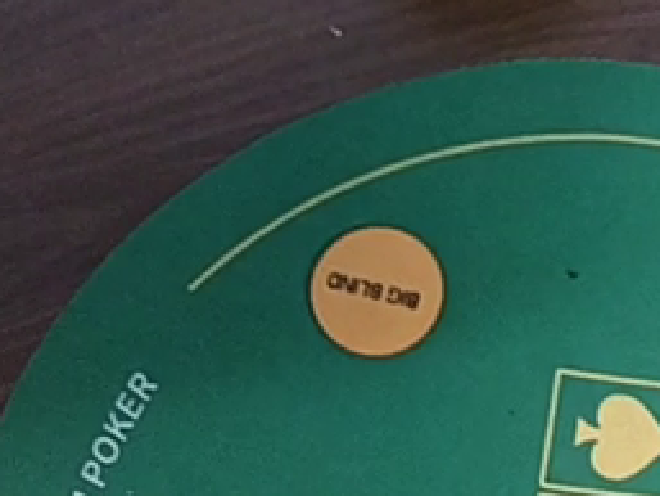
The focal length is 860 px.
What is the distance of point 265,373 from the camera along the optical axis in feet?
1.051

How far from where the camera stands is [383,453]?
0.303 metres

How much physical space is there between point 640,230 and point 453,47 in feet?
0.363

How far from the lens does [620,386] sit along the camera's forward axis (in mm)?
293

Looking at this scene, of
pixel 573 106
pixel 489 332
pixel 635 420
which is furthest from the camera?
pixel 573 106

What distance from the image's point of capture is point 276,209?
0.341 m

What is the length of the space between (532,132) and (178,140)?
14.8cm

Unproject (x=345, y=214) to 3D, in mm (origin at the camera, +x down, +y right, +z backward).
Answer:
(-13, 6, -335)

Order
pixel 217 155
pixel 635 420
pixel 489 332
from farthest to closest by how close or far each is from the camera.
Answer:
pixel 217 155, pixel 489 332, pixel 635 420

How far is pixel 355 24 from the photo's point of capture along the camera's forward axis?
36.5 centimetres

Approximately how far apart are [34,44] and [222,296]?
164 millimetres

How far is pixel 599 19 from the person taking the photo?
0.345m

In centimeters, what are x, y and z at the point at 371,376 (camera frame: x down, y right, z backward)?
(4.6, 1.4, -31.2)

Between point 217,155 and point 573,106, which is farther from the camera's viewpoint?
point 217,155

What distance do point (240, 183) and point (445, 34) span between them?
0.350ft

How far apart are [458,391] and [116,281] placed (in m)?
0.142

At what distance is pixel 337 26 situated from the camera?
0.367 metres

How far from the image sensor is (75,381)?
333 millimetres

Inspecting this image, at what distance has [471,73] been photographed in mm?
345

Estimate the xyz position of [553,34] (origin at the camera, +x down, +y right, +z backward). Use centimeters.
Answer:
(-9.0, 9.3, -34.7)

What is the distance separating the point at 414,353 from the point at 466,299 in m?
0.027

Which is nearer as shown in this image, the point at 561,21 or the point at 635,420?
the point at 635,420

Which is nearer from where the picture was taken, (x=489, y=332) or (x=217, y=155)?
(x=489, y=332)
